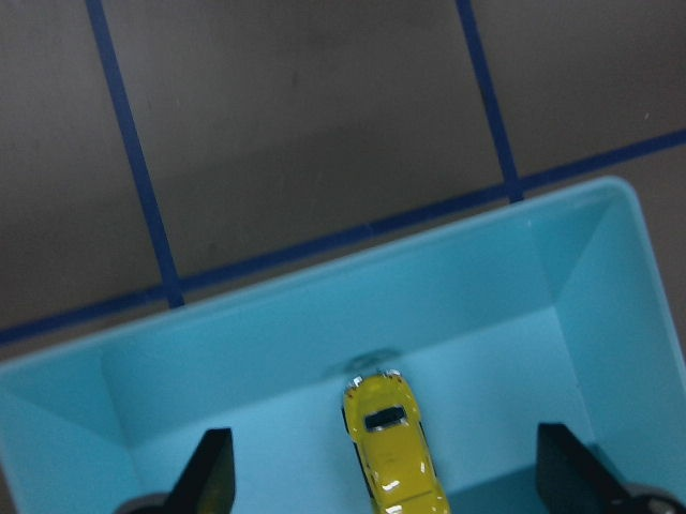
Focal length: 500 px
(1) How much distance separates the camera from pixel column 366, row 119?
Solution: Around 363 mm.
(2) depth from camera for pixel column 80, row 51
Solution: Around 362 mm.
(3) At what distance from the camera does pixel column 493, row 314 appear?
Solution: Around 344 mm.
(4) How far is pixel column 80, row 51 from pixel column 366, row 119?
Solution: Around 213 mm.
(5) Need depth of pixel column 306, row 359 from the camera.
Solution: Around 343 mm.
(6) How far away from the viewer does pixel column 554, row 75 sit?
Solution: Around 369 mm.
